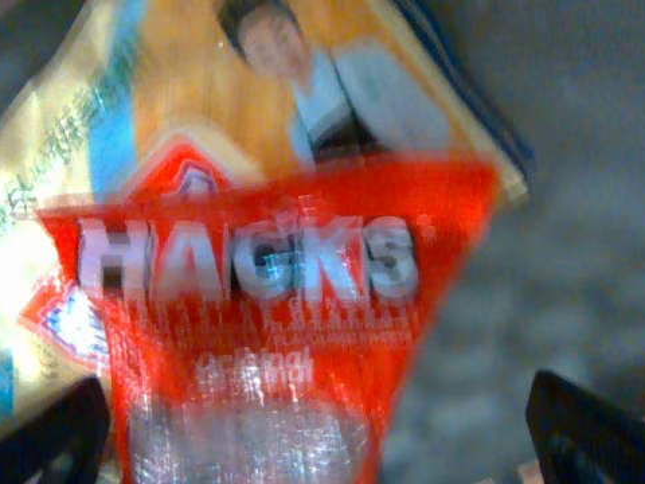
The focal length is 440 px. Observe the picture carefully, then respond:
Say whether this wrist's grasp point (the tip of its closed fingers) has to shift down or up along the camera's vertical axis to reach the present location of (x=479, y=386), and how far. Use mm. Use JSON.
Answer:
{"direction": "down", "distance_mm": 26}

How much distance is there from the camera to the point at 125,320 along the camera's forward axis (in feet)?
0.394

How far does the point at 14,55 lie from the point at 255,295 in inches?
4.35

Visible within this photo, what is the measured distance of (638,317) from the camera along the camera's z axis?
6.70 inches

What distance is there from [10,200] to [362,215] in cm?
9.5

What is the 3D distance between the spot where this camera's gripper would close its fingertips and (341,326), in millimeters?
29

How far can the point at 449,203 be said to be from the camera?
11.6 cm

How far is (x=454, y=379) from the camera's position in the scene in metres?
0.180

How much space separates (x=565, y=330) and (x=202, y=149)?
152mm

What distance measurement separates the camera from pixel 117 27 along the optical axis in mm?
105

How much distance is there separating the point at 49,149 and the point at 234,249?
55mm

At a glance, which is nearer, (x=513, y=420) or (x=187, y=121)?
(x=187, y=121)

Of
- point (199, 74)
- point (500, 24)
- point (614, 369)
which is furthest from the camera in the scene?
point (614, 369)

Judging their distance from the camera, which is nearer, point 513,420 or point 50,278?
point 50,278

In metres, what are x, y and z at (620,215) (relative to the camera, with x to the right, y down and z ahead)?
(0.108, -0.010, 0.158)

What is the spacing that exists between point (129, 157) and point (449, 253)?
0.090 m

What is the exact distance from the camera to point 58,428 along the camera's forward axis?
3.04 inches

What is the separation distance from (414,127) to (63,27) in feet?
0.368

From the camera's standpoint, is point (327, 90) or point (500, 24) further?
point (500, 24)

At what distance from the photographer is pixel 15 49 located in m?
0.136

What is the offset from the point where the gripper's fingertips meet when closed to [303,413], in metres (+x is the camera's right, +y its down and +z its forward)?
(-0.005, 0.017, 0.035)

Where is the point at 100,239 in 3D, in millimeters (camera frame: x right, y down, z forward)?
(-60, -1, 116)

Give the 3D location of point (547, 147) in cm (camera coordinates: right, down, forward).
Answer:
(7.8, -3.3, 15.1)

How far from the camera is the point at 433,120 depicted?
0.410 ft

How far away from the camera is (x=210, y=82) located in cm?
10.9

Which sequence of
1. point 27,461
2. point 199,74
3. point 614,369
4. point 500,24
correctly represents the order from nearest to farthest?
1. point 27,461
2. point 199,74
3. point 500,24
4. point 614,369

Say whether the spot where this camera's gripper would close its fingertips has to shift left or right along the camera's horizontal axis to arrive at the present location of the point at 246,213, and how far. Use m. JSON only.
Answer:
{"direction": "left", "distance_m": 0.019}
